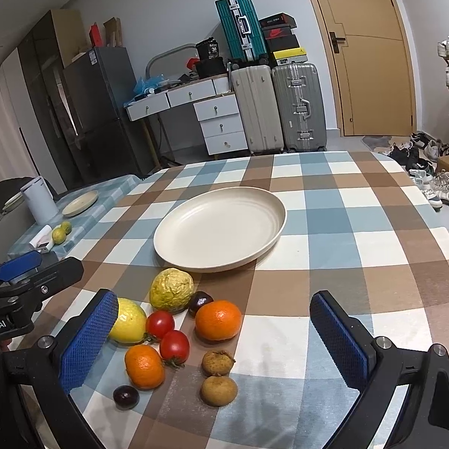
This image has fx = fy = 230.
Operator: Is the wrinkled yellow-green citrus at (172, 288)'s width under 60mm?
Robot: yes
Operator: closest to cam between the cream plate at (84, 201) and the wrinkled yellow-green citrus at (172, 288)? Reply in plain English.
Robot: Depth-wise, of the cream plate at (84, 201) and the wrinkled yellow-green citrus at (172, 288), the nearer is the wrinkled yellow-green citrus.
